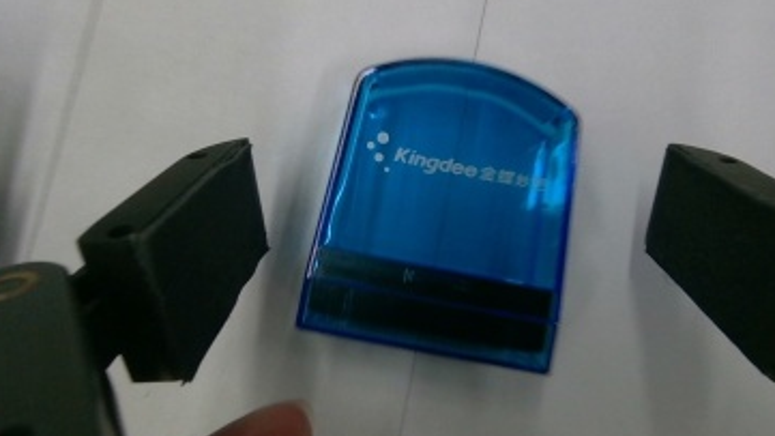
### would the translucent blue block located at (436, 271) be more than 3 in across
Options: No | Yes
No

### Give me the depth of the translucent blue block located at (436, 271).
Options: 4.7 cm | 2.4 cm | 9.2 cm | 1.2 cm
9.2 cm

